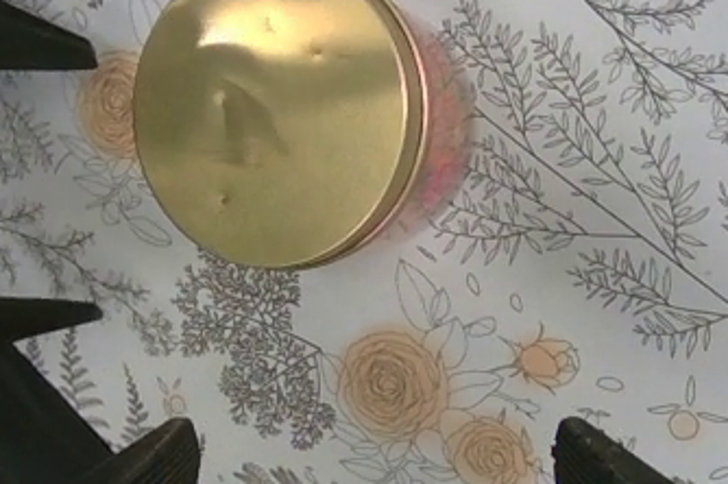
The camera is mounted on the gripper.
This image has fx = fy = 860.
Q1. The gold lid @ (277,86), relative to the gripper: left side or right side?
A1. left

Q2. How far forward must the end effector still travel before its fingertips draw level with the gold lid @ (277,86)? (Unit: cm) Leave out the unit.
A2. 10.6

